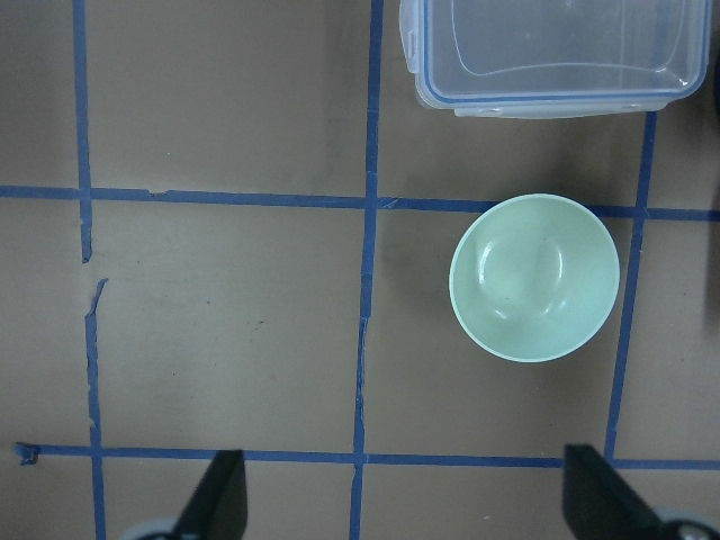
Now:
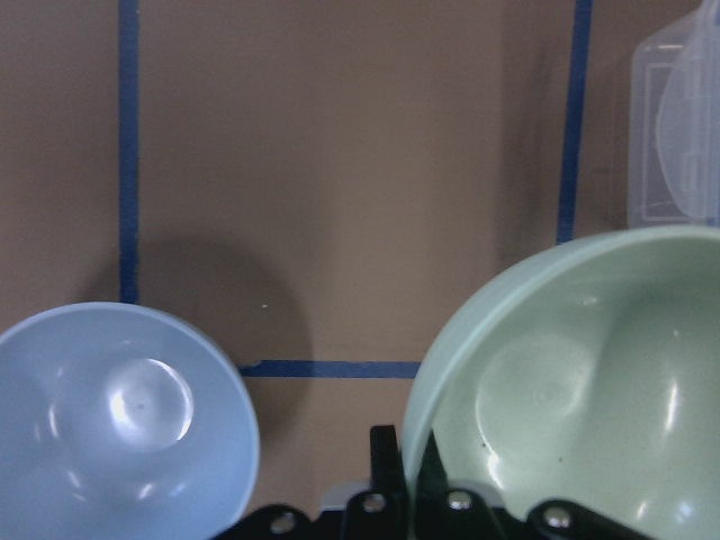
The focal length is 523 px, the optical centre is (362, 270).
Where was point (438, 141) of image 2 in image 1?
[281, 40]
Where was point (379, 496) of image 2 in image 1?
on the gripper
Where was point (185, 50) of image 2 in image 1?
out of view
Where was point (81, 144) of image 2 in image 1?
[50, 47]
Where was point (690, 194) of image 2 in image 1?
[412, 59]
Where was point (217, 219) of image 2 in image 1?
[136, 95]
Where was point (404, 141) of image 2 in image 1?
[257, 40]
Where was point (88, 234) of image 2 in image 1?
[56, 106]
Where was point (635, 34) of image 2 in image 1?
out of view
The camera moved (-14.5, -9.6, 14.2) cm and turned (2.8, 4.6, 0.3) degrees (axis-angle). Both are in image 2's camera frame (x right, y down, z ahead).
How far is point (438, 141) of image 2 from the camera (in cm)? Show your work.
In image 1: (281, 40)
Lens distortion: small
Corrected for the turn = (281, 40) rotated by (-2.8, -4.6, -0.3) degrees = (238, 67)
Disparity in x = 238 - 438 = -200 px
Pixels from centre = 238 - 362 = -124 px
Depth = (focal length * move right - pixels from centre * move ahead) / disparity = (523 * (-14.5) - (-124) * 14.2) / (-200) = (-7583.5 - (-1760.8)) / (-200) = -5822.7 / (-200) = 29.1 cm
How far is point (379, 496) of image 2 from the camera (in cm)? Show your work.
In image 1: it moves with the camera, so can't triangulate
Depth ≈ 11.5 cm
